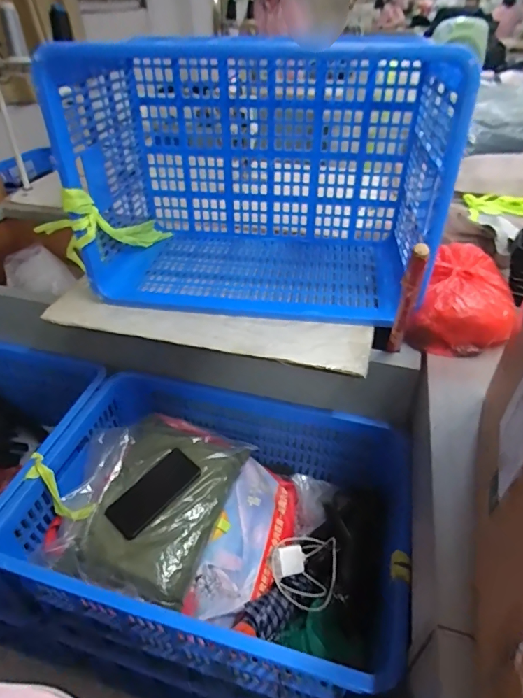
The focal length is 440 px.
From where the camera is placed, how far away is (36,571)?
608 mm

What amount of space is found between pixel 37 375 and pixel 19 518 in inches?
15.54

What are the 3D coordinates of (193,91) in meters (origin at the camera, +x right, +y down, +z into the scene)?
(-0.134, -0.504, 0.858)

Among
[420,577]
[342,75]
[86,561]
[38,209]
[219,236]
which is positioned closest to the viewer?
[420,577]

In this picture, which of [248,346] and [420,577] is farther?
[248,346]

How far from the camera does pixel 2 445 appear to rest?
1032mm

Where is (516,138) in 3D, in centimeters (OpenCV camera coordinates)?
(80.7, -66.5, 138.6)

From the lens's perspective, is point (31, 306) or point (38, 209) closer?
point (31, 306)

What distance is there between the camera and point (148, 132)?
921 millimetres

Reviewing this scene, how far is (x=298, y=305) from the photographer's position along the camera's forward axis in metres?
0.82

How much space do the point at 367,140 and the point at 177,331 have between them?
53.1 cm

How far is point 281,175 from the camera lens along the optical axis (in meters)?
0.94

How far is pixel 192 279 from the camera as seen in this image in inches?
35.10

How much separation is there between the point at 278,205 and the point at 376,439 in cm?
54.3

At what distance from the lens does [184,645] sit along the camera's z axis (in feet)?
2.09

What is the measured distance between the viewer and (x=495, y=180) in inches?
45.67

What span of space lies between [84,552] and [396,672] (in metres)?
0.51

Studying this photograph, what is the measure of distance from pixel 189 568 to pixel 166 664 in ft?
0.52

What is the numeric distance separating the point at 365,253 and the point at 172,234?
1.463 ft

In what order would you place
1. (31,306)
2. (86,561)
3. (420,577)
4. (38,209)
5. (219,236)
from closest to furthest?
(420,577)
(86,561)
(31,306)
(219,236)
(38,209)

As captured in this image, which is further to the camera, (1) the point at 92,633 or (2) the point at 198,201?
(2) the point at 198,201

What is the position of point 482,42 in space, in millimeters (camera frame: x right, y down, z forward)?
(978, -1360, 1941)

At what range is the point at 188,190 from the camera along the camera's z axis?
98.4 centimetres
